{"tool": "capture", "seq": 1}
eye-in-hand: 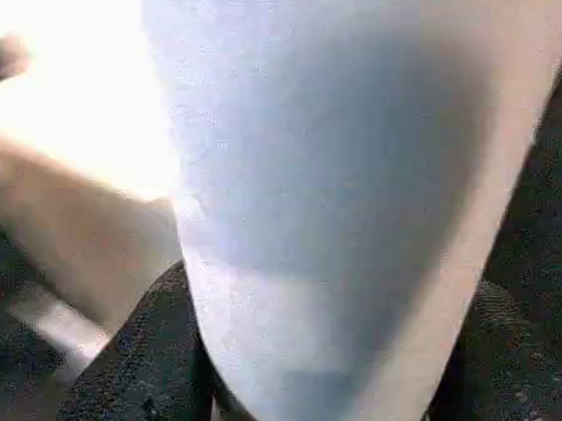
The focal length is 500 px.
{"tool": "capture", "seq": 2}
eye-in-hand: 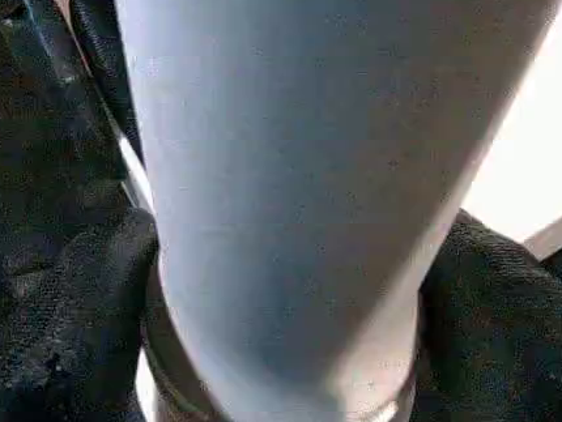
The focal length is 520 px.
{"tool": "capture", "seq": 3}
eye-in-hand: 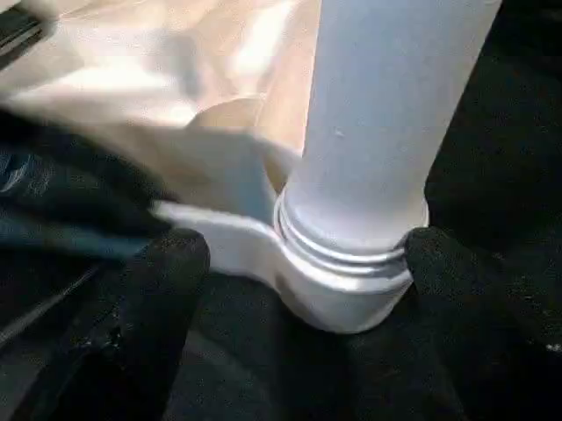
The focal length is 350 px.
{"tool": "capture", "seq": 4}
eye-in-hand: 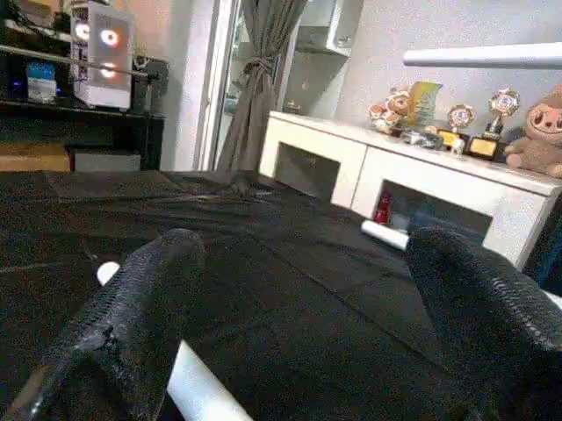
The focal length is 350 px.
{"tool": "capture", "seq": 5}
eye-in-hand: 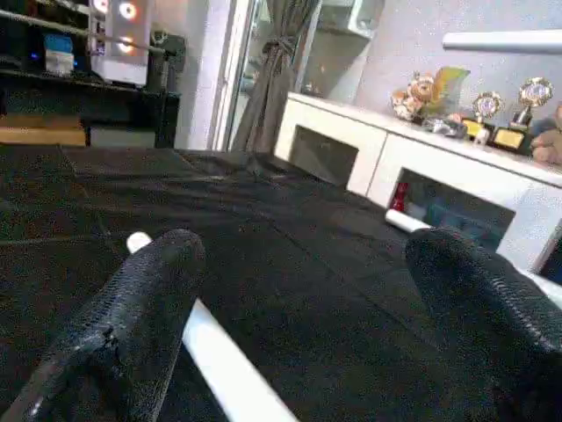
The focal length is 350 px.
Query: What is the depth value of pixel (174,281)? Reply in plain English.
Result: It's about 80 mm away.
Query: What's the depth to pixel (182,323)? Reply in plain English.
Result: 84 mm or so.
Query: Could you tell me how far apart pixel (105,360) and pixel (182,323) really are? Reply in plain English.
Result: Roughly 29 mm in a straight line.
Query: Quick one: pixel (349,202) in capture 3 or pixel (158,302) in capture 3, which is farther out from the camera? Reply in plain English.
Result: Pixel (349,202) in capture 3 is the more distant one.
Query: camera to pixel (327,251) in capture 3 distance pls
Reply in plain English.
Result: It's roughly 107 mm from the lens.
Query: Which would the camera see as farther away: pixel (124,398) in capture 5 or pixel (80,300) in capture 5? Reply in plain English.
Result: I'd go with pixel (80,300) in capture 5.
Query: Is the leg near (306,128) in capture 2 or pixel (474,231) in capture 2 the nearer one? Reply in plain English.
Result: The leg near (306,128) in capture 2, it seems.
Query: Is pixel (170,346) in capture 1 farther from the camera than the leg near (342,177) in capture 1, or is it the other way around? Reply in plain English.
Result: Pixel (170,346) in capture 1, by depth.
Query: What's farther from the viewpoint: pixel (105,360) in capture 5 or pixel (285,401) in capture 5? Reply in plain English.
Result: Probably pixel (285,401) in capture 5.
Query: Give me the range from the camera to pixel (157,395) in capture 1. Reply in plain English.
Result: Pixel (157,395) in capture 1 sits about 68 mm away.
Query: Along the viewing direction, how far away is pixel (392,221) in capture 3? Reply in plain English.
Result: Approximately 99 mm.
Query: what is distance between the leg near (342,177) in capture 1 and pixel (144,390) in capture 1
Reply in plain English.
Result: Roughly 41 mm in a straight line.
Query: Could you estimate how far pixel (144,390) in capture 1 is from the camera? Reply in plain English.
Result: Pixel (144,390) in capture 1 sits about 68 mm away.
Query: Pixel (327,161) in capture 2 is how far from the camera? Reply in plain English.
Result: Its depth is about 52 mm.
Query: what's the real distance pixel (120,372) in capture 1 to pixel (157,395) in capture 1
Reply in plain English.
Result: Straight line: 6 mm.
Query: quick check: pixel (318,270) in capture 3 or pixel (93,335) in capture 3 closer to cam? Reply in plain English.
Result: Looks like pixel (93,335) in capture 3.
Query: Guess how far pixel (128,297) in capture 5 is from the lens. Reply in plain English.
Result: Close to 68 mm.
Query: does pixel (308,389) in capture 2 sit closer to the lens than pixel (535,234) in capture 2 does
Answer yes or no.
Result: Yes
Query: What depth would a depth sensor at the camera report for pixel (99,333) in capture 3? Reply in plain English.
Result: 61 mm or so.
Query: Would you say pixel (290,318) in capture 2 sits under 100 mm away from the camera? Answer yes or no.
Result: Yes
